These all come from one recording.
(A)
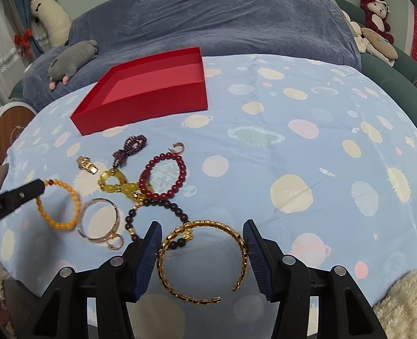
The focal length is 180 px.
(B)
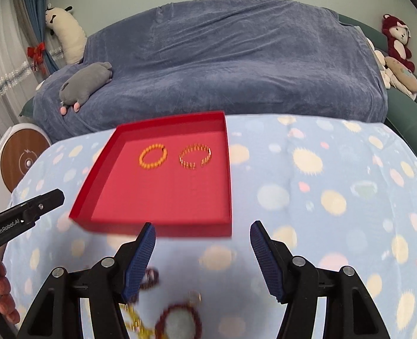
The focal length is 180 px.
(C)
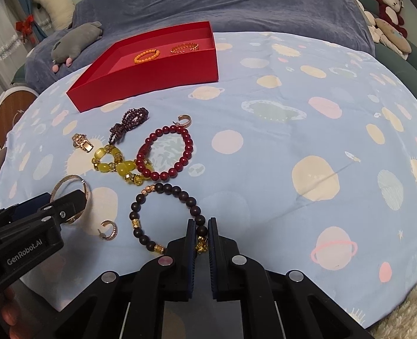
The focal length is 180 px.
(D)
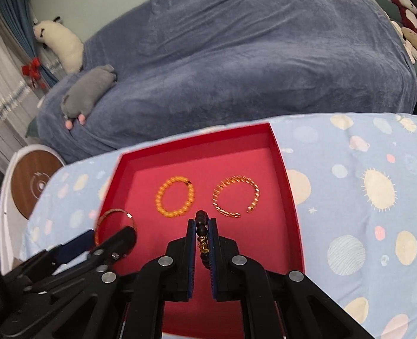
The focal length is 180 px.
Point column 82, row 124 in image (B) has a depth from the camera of eight hundred seventy-three millimetres.
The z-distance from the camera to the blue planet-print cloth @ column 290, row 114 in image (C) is one hundred eighty-five millimetres.
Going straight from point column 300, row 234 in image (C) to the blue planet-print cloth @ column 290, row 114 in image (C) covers one hundred thirty-one millimetres.
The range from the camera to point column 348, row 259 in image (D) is one hundred thirty-seven millimetres.
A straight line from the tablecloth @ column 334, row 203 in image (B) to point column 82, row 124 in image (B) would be one thousand one hundred seventy-eight millimetres long.
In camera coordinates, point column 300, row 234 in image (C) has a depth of one hundred seventeen millimetres.
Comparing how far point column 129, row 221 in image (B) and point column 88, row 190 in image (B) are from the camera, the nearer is point column 129, row 221 in image (B).
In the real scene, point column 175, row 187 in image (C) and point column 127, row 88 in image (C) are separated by one hundred eighty-two millimetres, point to point.
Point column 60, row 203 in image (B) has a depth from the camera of one hundred forty-six millimetres.
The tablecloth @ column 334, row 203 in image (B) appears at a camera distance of two hundred thirty-three millimetres.
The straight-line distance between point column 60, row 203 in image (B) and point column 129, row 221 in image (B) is eighty-seven millimetres.
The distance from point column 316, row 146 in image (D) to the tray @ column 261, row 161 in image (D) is ninety-three millimetres.
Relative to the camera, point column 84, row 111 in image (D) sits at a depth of eight hundred nineteen millimetres.
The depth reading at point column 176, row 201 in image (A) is one hundred eighty-two millimetres.
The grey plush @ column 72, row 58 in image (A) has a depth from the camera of seven hundred ninety-two millimetres.
